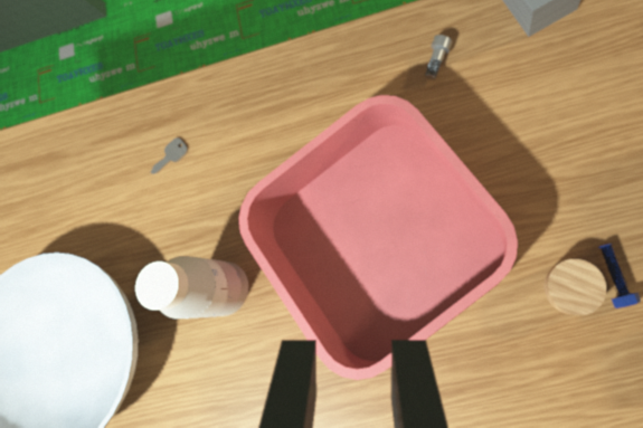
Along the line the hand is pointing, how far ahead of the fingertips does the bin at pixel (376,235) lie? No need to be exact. ~10 inches.
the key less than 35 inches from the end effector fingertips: Yes.
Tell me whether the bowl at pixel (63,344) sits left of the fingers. Yes.
